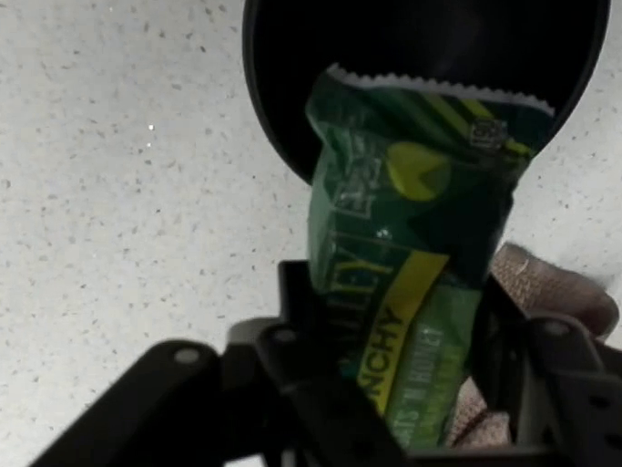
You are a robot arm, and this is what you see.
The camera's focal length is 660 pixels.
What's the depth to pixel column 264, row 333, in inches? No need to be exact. 5 in.
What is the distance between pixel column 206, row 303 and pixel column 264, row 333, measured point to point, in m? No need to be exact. It's about 0.18 m.
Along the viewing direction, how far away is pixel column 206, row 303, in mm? Depth: 306 mm.
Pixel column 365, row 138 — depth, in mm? Close to 141 mm.
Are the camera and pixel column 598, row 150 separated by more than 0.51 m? No.
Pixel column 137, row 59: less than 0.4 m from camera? Yes.
